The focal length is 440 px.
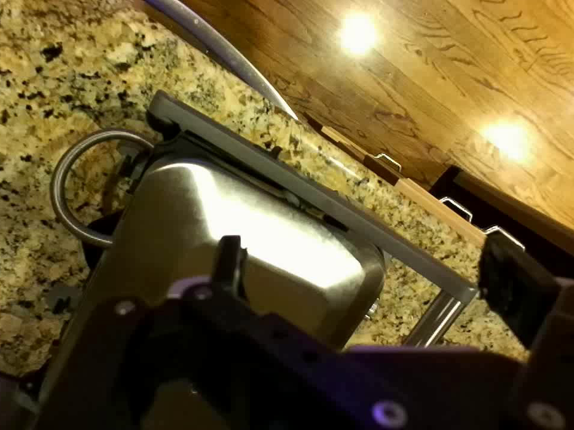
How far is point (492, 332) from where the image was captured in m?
0.576

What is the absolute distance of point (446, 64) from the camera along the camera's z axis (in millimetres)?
1456

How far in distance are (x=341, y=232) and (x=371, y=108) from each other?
3.924 feet

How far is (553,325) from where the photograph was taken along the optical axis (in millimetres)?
96

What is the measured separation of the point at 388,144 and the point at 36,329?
1.258m

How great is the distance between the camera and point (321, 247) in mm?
352

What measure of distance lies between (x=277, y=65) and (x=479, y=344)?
1.076 metres

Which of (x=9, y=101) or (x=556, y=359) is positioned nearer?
(x=556, y=359)

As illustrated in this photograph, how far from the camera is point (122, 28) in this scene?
0.407 meters

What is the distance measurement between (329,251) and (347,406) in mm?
285

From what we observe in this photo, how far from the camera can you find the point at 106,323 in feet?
0.330

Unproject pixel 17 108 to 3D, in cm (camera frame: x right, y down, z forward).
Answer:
(-25.9, -10.2, 41.8)

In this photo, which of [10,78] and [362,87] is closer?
[10,78]

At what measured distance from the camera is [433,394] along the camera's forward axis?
84mm

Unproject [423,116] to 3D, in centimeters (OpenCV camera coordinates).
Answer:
(46.5, -33.7, 150.1)

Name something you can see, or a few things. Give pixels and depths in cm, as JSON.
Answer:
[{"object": "bar", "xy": [433, 319], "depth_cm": 31.6}]

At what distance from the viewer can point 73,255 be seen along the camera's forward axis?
47.3 centimetres

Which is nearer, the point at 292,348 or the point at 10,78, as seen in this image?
the point at 292,348
